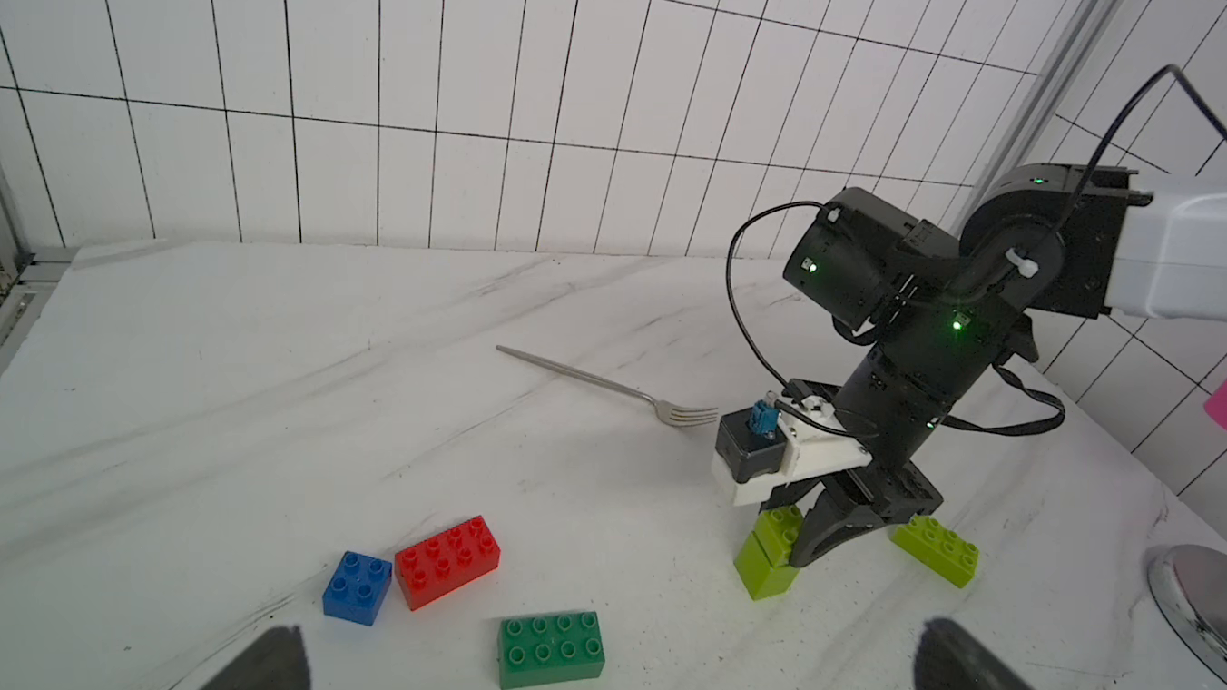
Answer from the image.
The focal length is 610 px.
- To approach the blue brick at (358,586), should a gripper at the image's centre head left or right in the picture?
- Left.
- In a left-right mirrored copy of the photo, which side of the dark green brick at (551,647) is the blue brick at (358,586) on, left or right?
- Right.
